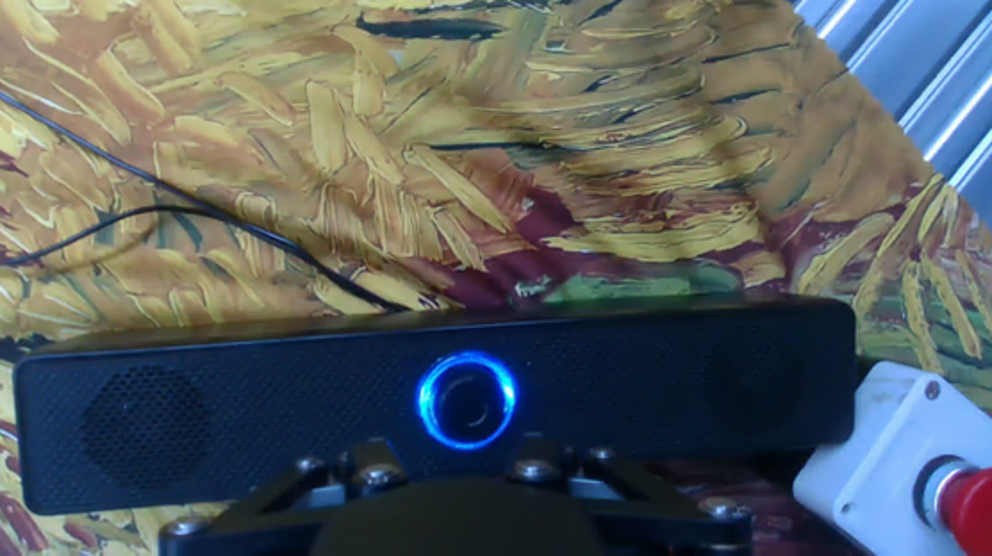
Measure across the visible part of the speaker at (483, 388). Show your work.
Physical span ≈ 31.8 cm
Edge pixels: (19, 429), (853, 357)
Span in pixels = √((853 − 19)² + (429 − 357)²) = 837 px
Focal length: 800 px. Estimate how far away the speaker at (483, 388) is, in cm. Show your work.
Depth = focal length × physical span / span in pixels = 800 × 31.8 / 837 = 30.4 cm
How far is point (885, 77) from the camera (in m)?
0.395
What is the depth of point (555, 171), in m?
0.367
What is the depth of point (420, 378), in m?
0.304
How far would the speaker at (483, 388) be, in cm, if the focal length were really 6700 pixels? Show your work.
Depth = focal length × physical span / span in pixels = 6700 × 31.8 / 837 = 254.6 cm
